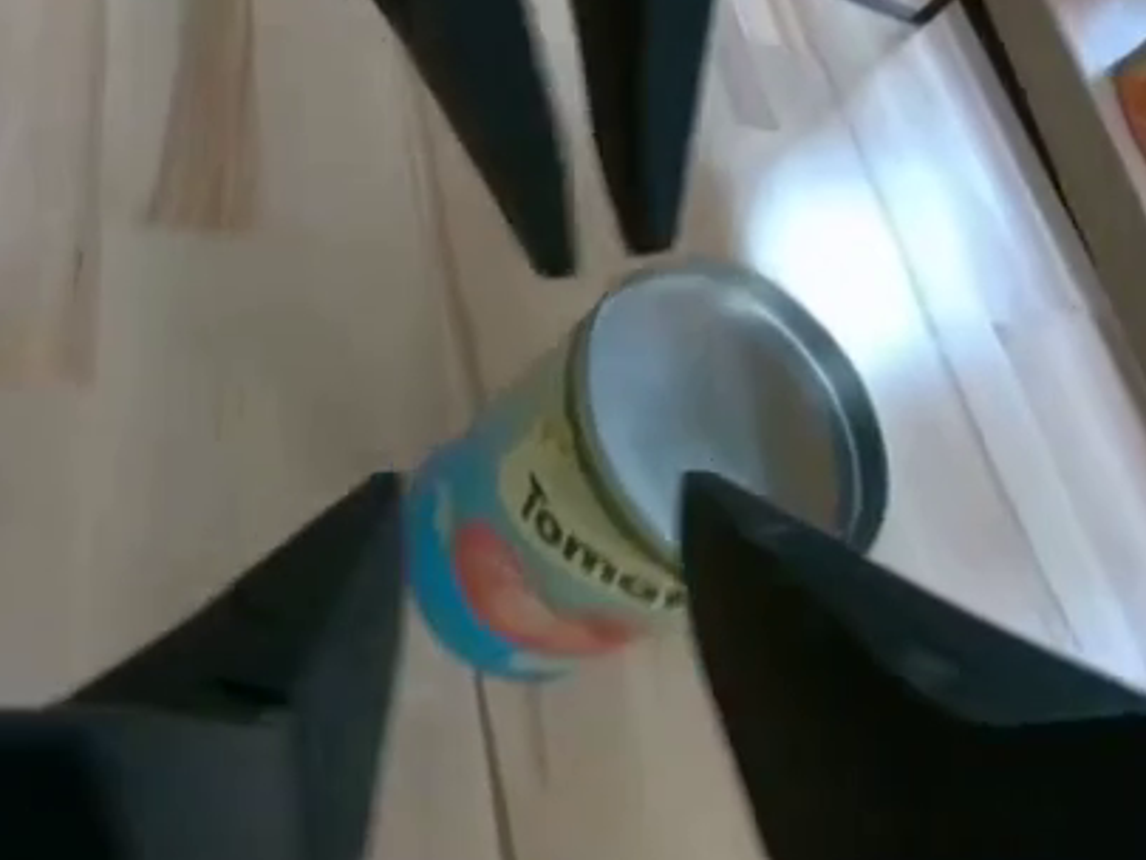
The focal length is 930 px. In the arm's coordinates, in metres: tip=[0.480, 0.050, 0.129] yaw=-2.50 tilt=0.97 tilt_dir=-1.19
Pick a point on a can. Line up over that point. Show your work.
Can: at (700, 380)
Going straight down, the gripper lands at: (329, 730)
Offset right in the image ≈ 0.046 m
Offset up in the image ≈ 0.049 m
Image right, in the arm's axes = (cos(yaw), sin(yaw)) = (cos(-2.50), sin(-2.50)) = (-0.801, -0.598)
Image up, in the arm's axes = (-sin(yaw), cos(yaw)) = (0.598, -0.801)
Move = offset right × image right + offset up × image up = 0.046 × (-0.801, -0.598) + 0.049 × (0.598, -0.801) = (-0.008, -0.067) m
Goal = tip + move = (0.480, 0.050) + (-0.008, -0.067) = (0.472, -0.017) m
Distance to move = √((-0.008)² + (-0.067)²) = 0.067 m
Lined up already (within 0.02 m)? 0.067 ≥ 0.02, so no
